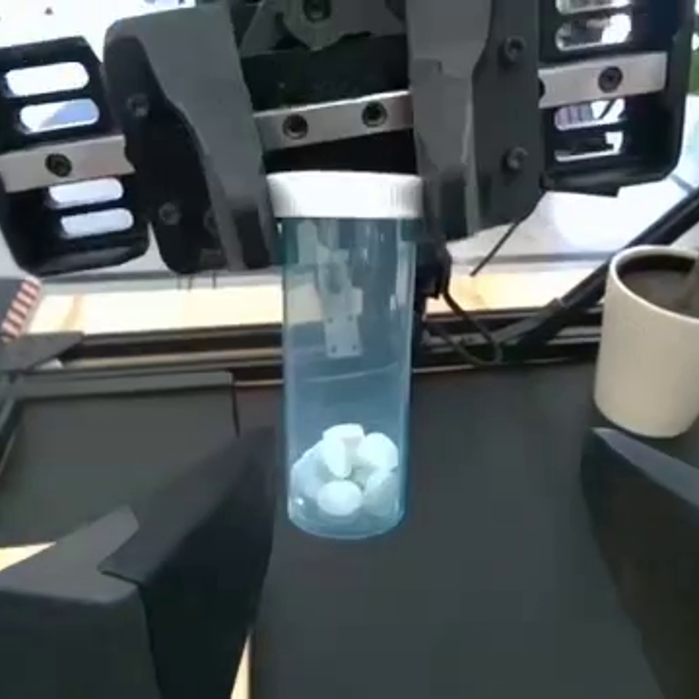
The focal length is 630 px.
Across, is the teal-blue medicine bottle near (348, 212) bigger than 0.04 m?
No.
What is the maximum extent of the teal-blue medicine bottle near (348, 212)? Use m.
Probably 0.062 m.
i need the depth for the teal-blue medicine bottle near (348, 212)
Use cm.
The teal-blue medicine bottle near (348, 212) sits about 9.9 cm away.
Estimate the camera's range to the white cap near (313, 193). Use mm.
99 mm.
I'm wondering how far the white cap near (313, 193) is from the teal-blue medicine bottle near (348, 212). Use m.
They're about 0.006 m apart.
